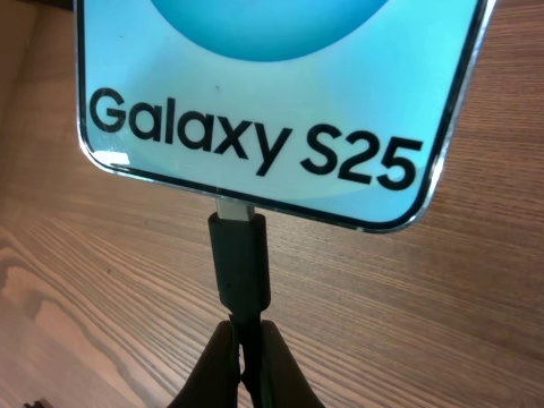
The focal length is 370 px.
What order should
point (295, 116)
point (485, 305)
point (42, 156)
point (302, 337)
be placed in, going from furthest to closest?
1. point (42, 156)
2. point (302, 337)
3. point (485, 305)
4. point (295, 116)

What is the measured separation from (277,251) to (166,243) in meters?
0.144

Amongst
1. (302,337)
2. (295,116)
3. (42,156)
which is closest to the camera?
(295,116)

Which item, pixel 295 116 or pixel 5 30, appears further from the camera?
pixel 5 30

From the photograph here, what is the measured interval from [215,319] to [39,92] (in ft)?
1.909

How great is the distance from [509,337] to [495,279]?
0.117 ft

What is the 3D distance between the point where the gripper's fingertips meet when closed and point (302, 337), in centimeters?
22.6

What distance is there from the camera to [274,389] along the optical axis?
60mm

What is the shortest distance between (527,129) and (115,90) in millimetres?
278

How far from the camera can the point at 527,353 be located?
23.4cm

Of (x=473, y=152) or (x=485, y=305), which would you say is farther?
(x=473, y=152)

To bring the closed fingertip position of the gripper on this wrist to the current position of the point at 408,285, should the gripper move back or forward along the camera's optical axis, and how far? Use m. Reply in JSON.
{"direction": "forward", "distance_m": 0.180}

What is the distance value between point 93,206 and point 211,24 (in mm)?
491

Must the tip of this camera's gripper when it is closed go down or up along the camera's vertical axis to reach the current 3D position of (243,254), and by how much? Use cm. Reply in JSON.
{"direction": "up", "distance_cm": 2.3}

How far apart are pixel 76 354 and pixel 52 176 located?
0.283 meters

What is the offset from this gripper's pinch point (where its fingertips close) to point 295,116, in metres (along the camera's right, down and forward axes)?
(0.010, -0.050, -0.031)

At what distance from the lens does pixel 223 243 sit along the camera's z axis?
8.8cm

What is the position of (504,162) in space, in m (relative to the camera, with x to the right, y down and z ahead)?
(0.159, -0.028, 0.260)

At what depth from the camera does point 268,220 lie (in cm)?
34.5

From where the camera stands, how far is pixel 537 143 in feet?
0.832

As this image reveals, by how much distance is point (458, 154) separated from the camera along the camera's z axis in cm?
27.6

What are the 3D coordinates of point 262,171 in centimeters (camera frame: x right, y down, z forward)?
(-0.2, -0.6, 6.8)

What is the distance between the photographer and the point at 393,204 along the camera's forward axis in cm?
6.4

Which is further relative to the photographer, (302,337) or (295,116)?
(302,337)

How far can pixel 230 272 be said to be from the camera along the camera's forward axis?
9.0cm

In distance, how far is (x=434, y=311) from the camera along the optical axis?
10.34 inches

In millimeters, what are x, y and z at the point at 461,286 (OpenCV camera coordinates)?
(129, 56, 258)
